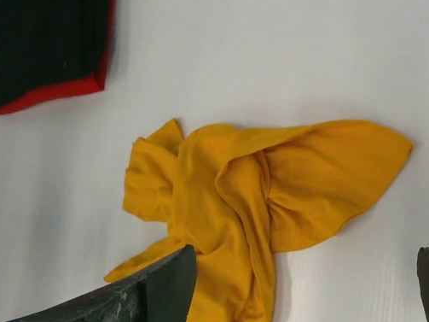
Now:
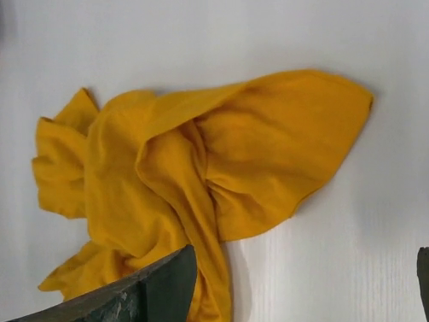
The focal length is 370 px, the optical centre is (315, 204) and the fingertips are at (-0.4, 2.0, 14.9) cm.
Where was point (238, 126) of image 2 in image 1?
[299, 159]
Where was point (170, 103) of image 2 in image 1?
[248, 135]
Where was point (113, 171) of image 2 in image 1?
[196, 182]
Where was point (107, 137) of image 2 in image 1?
[194, 156]
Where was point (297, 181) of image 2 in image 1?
[344, 205]
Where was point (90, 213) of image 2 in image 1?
[175, 212]
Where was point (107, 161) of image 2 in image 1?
[193, 174]
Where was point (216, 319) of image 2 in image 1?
[258, 318]
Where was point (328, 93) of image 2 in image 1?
[377, 140]
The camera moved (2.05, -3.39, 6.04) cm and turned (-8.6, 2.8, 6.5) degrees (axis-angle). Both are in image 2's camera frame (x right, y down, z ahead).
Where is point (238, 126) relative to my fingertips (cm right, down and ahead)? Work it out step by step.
Same point in image 1: (299, 159)
Lens distortion: small
Corrected for the turn = (299, 159) rotated by (8.6, -2.8, -6.5) degrees = (272, 104)
Disparity in x = 272 − 238 = 34 px
Pixels from centre = 272 − 315 = -43 px
Depth = (focal length × move right − pixels from centre × move ahead) ÷ disparity = (370 × 2.05 − (-43) × 6.04) ÷ 34 = (758.5 − (-259.72)) ÷ 34 = 1018.22 ÷ 34 = 29.9 cm
Right of the camera = (x − centre x) × depth ÷ focal length = (238 − 315) × 29.9 ÷ 370 = -6.2 cm
Down from the camera = (y − centre y) × depth ÷ focal length = (126 − 204) × 29.9 ÷ 370 = -6.3 cm
Offset = (right, down, depth) − fingertips = (-6.2, -6.3, 29.9) − (-0.4, 2.0, 14.9) = (-5.8, -8.3, 15.0) cm
Is that point where the fingertips would close? no
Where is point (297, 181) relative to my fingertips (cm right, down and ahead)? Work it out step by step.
Same point in image 1: (344, 205)
Lens distortion: small
Corrected for the turn = (344, 205) rotated by (8.6, -2.8, -6.5) degrees = (323, 147)
Disparity in y = 147 − 181 = -34 px
Pixels from centre = 147 − 204 = -57 px
Depth = (focal length × move down − pixels from centre × move ahead) ÷ disparity = (370 × (-3.39) − (-57) × 6.04) ÷ (-34) = (-1254.3 − (-344.28)) ÷ (-34) = -910.02 ÷ (-34) = 26.8 cm
Right of the camera = (x − centre x) × depth ÷ focal length = (297 − 315) × 26.8 ÷ 370 = -1.3 cm
Down from the camera = (y − centre y) × depth ÷ focal length = (181 − 204) × 26.8 ÷ 370 = -1.7 cm
Offset = (right, down, depth) − fingertips = (-1.3, -1.7, 26.8) − (-0.4, 2.0, 14.9) = (-0.9, -3.7, 11.9) cm
Is that point where the fingertips would close? no
